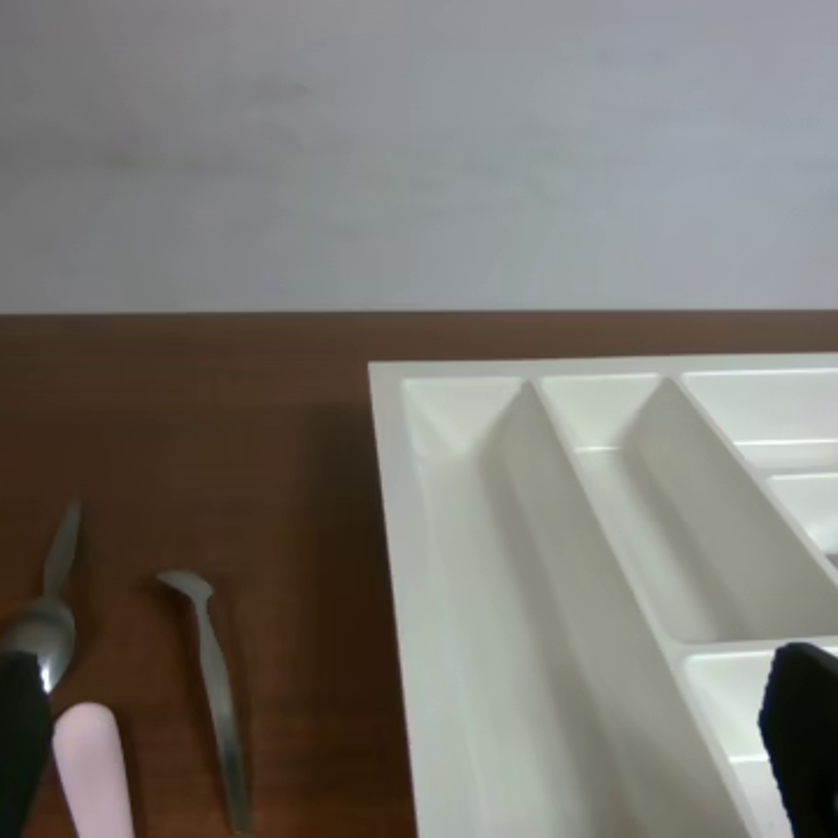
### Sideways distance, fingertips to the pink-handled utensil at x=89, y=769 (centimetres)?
Left by 11.3 cm

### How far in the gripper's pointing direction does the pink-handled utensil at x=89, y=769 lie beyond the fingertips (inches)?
4.4 in

